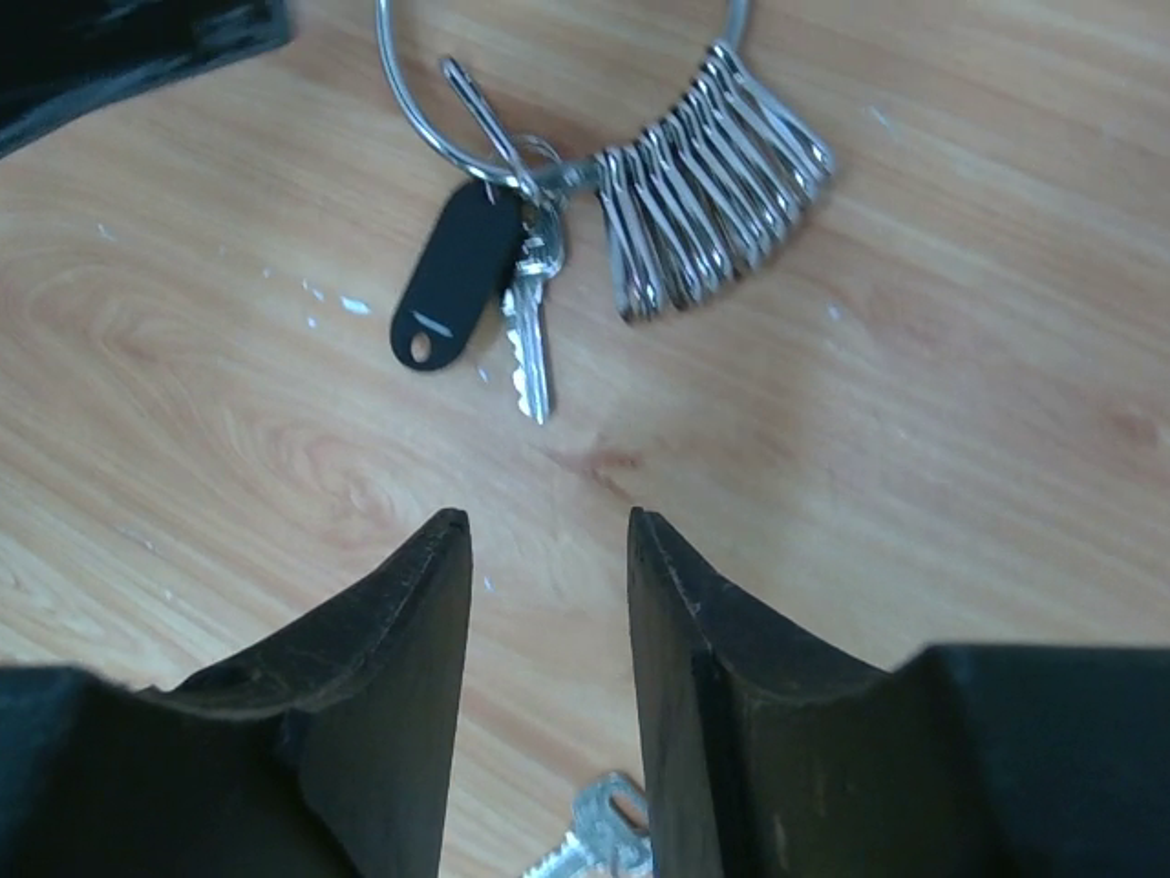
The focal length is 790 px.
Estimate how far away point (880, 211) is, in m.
0.164
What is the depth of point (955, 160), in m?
0.159
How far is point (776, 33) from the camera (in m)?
0.164
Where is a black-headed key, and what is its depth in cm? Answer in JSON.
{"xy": [456, 275], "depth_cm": 18.4}
